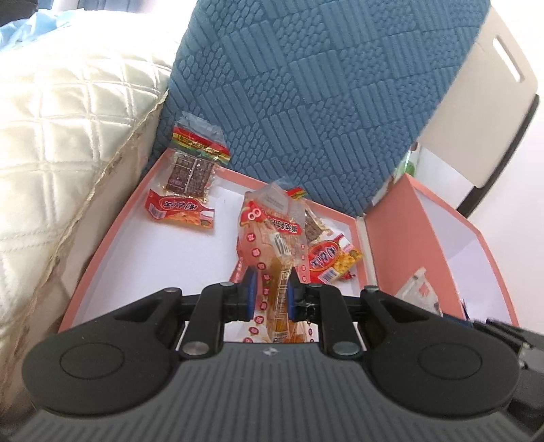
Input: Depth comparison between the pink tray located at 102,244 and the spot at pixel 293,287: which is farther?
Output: pink tray located at 102,244
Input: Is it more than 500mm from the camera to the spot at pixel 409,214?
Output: no
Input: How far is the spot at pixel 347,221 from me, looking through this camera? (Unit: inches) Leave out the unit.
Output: 16.5
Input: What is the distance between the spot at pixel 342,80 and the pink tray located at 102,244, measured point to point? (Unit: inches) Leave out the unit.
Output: 13.2
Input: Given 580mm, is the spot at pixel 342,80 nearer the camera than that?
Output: yes
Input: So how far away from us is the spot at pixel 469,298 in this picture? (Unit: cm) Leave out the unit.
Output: 43.2
